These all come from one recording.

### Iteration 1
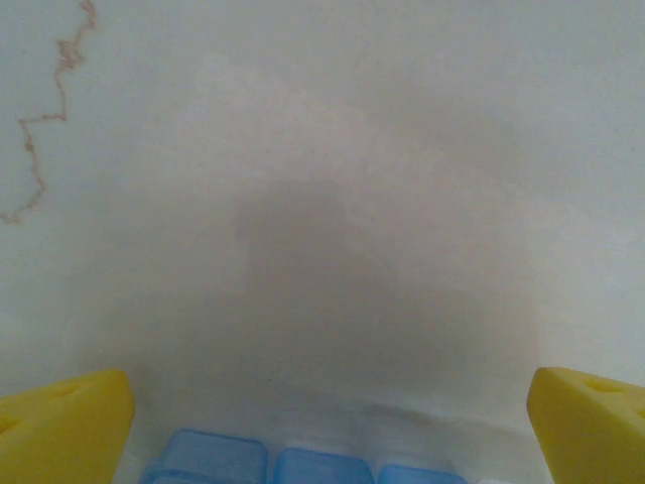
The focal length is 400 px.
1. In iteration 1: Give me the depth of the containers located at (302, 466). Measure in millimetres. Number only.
102
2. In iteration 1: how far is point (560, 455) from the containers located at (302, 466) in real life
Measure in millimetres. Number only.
60

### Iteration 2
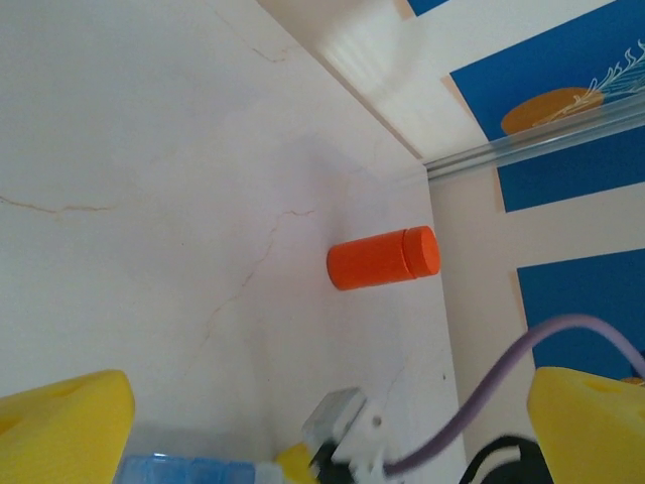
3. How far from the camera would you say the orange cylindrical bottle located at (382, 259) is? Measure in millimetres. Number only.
395
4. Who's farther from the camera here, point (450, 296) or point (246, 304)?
point (450, 296)

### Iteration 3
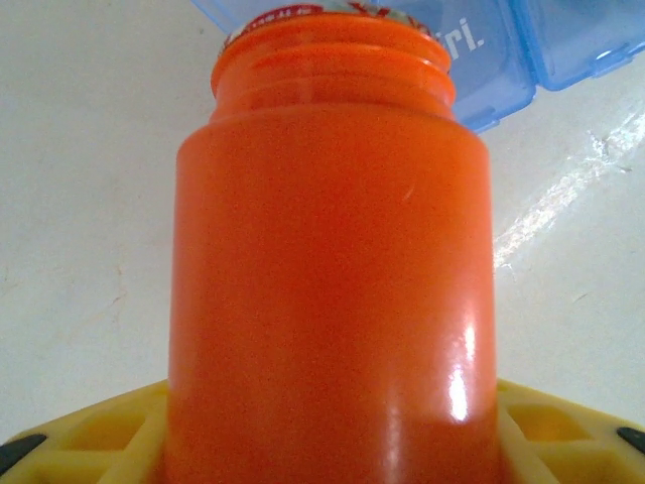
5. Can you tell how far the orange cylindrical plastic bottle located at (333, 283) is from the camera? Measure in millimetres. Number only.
55
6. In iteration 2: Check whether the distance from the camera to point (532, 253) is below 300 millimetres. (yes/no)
No.

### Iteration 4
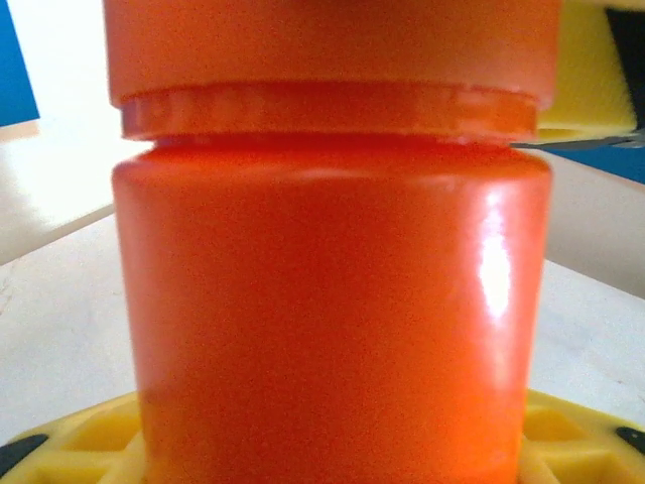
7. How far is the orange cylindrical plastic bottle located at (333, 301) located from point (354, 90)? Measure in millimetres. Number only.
24
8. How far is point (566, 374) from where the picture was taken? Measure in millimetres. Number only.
401
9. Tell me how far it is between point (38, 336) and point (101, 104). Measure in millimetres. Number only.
257
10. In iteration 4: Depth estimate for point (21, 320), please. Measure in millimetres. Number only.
351
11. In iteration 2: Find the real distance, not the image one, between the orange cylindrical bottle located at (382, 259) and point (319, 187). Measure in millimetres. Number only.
117
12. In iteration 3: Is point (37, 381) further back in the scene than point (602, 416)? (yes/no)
Yes.
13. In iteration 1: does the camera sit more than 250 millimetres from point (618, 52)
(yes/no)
No.
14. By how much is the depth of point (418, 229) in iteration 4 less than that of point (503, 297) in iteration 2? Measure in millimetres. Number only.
692
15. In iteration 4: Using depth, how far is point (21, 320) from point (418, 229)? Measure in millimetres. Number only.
422
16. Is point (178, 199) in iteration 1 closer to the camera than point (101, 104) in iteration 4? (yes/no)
Yes.
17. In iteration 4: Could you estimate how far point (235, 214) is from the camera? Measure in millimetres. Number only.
45
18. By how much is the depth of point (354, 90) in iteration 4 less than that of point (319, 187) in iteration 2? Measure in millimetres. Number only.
410
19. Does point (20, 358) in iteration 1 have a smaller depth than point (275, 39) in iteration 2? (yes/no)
Yes.
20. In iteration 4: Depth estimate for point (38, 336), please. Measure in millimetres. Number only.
341
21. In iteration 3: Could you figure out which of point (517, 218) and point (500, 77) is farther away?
point (517, 218)
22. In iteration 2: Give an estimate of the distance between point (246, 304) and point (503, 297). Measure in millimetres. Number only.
580
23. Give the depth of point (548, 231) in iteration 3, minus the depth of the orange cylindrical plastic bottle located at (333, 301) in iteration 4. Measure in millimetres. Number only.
80
